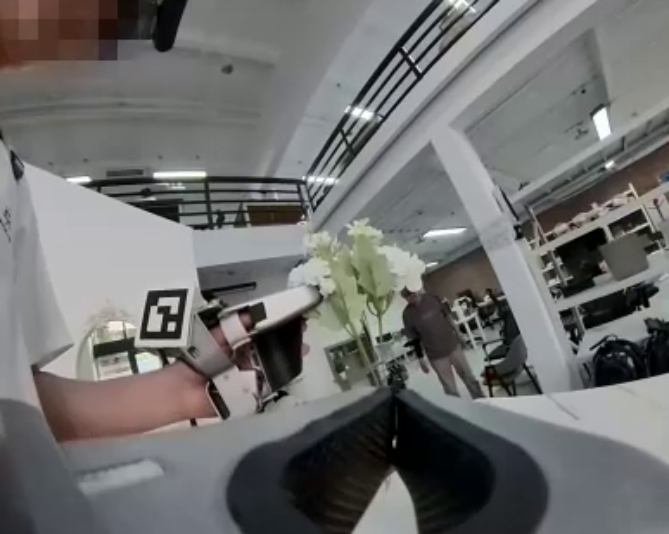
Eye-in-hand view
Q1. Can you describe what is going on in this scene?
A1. A wide view shows a large indoor workspace with white walls, an upper level with black railings, and shelves on the right. An arm with a device strapped to it reaches in from the left, near a bunch of white flowers with green leaves. A person stands in the background, and dark gripper jaws are at the bottom of the view.

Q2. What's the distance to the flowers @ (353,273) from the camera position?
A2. 0.27 m

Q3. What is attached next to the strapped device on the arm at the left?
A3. A black and white square marker

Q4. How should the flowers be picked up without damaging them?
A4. Grip them gently by the stems and avoid squeezing the petals.

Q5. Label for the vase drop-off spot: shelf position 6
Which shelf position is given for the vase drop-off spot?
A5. The vase drop-off spot is shelf position 6.

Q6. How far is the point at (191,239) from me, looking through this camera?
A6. 1.63 m

